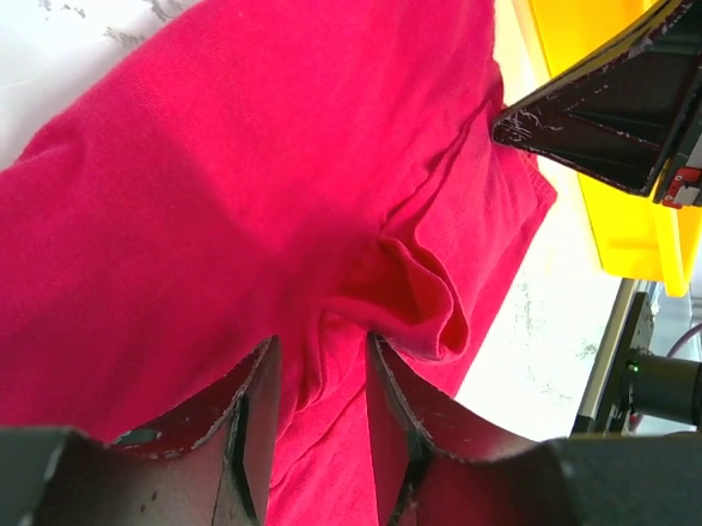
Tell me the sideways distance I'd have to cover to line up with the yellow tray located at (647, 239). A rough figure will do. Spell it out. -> Twenty-six centimetres to the right.
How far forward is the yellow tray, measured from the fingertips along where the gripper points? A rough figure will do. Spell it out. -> Nineteen centimetres.
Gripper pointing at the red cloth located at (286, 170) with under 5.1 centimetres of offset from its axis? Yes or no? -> Yes.
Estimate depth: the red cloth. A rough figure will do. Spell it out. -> Sixteen centimetres.
